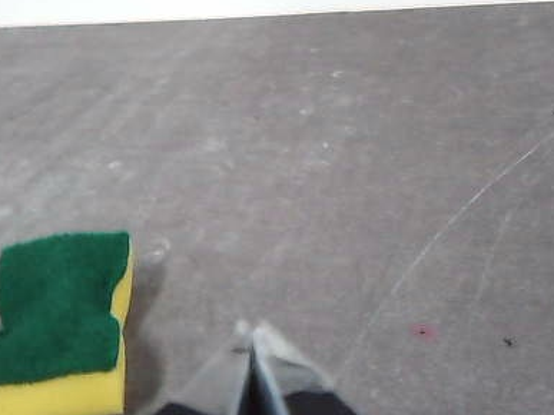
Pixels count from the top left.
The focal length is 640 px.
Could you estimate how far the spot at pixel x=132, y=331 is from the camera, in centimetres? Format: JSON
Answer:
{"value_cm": 32.5}
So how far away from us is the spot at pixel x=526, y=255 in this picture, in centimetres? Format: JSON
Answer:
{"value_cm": 35.0}
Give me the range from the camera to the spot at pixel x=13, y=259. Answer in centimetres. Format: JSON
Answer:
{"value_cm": 32.5}
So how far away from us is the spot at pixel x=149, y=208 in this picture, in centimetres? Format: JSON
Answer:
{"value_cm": 42.6}
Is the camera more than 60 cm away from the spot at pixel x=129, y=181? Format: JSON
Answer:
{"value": false}
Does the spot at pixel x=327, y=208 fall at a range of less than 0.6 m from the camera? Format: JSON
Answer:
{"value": true}
